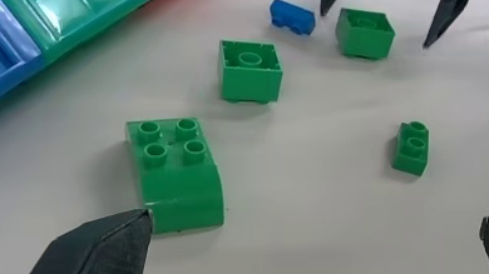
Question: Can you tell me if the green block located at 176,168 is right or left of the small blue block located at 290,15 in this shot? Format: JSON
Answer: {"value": "left"}

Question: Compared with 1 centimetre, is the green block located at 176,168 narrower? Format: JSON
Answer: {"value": false}

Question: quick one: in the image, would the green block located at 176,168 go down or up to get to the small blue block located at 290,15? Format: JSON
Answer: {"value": "up"}

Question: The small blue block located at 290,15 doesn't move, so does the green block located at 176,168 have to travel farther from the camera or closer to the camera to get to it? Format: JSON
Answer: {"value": "farther"}

